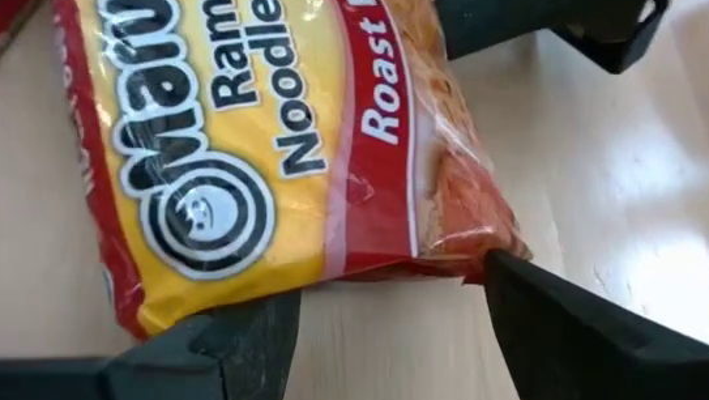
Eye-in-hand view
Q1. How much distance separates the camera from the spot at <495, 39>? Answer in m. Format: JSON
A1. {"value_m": 0.154}

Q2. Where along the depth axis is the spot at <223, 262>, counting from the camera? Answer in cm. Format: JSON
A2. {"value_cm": 8.3}

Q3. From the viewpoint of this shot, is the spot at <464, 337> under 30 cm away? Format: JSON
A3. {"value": true}

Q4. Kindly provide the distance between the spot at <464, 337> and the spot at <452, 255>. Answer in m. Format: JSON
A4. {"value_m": 0.043}

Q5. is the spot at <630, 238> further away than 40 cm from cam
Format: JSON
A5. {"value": false}

